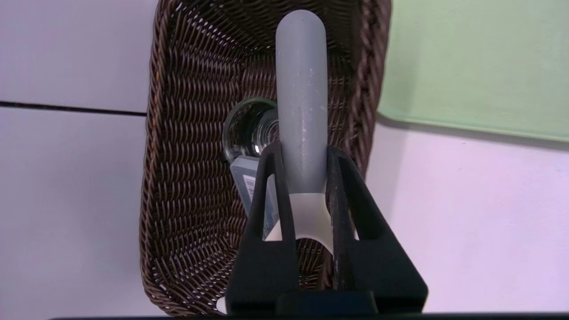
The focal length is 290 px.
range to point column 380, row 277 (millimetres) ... 71
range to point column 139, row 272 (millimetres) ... 294
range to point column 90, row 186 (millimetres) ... 233
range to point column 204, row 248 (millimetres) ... 326
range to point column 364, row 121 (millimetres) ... 174
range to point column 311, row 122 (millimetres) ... 126
